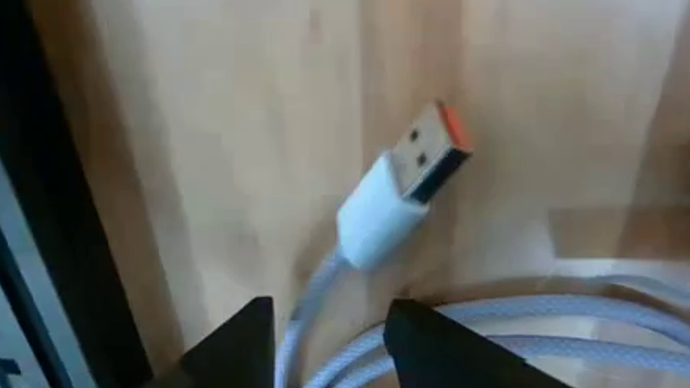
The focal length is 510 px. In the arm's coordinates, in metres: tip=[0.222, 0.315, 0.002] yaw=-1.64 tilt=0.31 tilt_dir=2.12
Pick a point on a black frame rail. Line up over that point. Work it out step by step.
Black frame rail: at (18, 212)
Spot straight below the gripper: (337, 316)
Error right in the picture ~ -0.057 m
Error up in the picture ~ 0.027 m
Picture right, in the arm's axes = (cos(yaw), sin(yaw)) = (cos(-1.64), sin(-1.64)) = (-0.069, -0.998)
Picture up, in the arm's axes = (-sin(yaw), cos(yaw)) = (0.998, -0.069)
Move = error right * picture right + error up * picture up = -0.057 * (-0.069, -0.998) + 0.027 * (0.998, -0.069) = (0.031, 0.055) m
Target = tip + move = (0.222, 0.315) + (0.031, 0.055) = (0.253, 0.370) m
Length of the move = sqrt(0.031**2 + 0.055**2) = 0.063 m
Lined up to begin with (within 0.02 m)? 0.063 >= 0.02, so no
